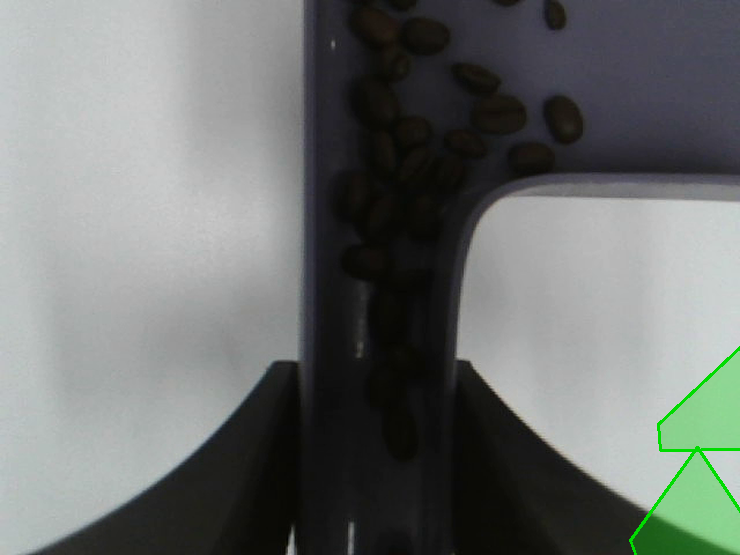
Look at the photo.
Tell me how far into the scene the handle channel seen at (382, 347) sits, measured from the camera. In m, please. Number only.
0.122
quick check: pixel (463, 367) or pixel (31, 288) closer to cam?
pixel (463, 367)
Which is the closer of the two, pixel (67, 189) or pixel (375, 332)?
pixel (375, 332)
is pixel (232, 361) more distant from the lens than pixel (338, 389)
yes
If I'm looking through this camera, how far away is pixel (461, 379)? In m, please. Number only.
0.106
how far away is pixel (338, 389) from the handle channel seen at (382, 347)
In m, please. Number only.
0.013
